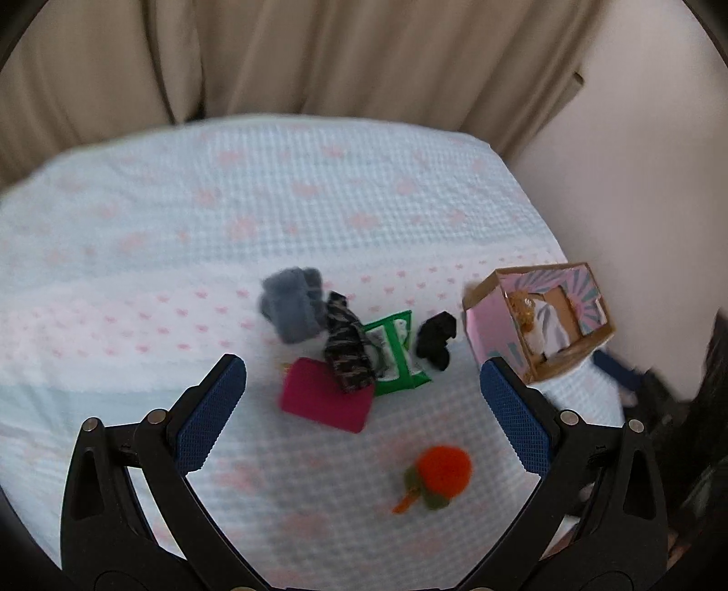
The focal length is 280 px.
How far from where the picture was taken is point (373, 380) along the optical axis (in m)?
0.302

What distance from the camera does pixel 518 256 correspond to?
1.842 feet

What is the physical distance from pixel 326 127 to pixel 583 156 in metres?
0.771

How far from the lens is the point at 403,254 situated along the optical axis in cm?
47.0

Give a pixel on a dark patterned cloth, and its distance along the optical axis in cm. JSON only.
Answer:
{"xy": [348, 355], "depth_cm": 29.6}

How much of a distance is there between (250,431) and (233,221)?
317 millimetres

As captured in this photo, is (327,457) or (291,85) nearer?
(327,457)

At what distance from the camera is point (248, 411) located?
29.1 cm

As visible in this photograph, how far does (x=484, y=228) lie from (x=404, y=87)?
41.2 cm

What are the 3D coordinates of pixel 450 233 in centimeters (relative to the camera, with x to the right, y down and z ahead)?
(16.8, -9.8, 52.9)

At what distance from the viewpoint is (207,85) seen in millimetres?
424

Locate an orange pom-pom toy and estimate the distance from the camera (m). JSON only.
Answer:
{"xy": [439, 473], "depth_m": 0.280}

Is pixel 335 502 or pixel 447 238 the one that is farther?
pixel 447 238

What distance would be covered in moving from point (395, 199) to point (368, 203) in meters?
0.060

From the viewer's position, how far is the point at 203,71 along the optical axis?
0.381 meters

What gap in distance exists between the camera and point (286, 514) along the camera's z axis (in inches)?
9.28

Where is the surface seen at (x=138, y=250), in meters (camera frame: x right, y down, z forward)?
(-0.362, -0.051, 0.338)

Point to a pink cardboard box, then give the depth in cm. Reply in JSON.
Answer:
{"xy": [542, 318], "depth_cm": 46.4}

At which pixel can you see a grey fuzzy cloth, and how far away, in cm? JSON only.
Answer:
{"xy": [291, 305], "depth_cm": 31.2}

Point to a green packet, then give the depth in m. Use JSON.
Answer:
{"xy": [396, 359], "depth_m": 0.334}

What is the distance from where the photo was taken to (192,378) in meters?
0.286

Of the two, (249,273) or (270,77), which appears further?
(270,77)

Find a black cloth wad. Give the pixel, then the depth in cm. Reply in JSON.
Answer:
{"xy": [436, 339], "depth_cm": 39.0}
